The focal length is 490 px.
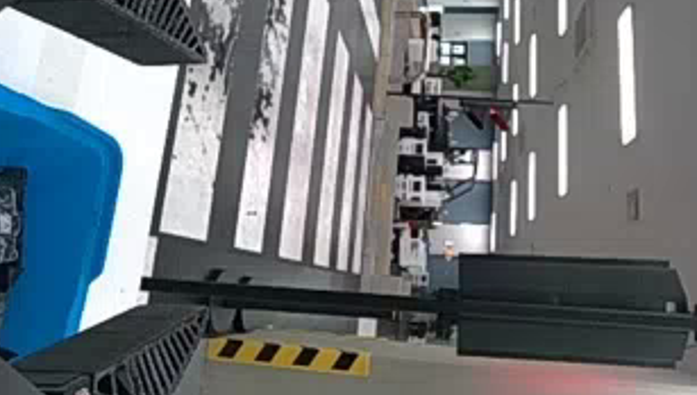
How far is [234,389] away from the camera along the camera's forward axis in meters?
2.38

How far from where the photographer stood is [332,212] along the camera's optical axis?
4.88m

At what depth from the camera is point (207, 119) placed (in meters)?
2.32

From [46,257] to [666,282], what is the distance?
170.5 cm

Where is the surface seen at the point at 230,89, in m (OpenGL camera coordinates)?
(-0.594, 0.549, -2.525)

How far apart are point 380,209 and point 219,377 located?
17.268ft

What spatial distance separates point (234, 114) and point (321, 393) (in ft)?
4.75

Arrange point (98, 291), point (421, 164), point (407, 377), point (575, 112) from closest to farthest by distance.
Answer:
point (98, 291), point (407, 377), point (575, 112), point (421, 164)

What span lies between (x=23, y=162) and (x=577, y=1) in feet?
23.73

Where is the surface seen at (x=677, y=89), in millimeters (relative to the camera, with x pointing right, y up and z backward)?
(2364, 774, -3347)

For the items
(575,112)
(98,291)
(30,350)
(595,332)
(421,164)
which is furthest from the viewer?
(421,164)

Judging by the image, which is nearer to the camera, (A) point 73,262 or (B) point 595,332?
(A) point 73,262

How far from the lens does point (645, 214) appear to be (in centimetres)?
381.6

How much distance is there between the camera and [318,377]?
232.6cm

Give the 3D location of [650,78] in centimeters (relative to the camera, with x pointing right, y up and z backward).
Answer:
(248.0, 97.9, -384.3)

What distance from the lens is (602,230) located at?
15.840ft

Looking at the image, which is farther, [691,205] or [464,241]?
[464,241]

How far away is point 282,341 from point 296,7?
88.64 inches

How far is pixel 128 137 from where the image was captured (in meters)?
0.58

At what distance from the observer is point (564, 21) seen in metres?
6.65

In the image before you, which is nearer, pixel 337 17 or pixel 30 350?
pixel 30 350

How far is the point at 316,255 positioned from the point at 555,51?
5.29 metres

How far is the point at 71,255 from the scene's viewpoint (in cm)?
42.3
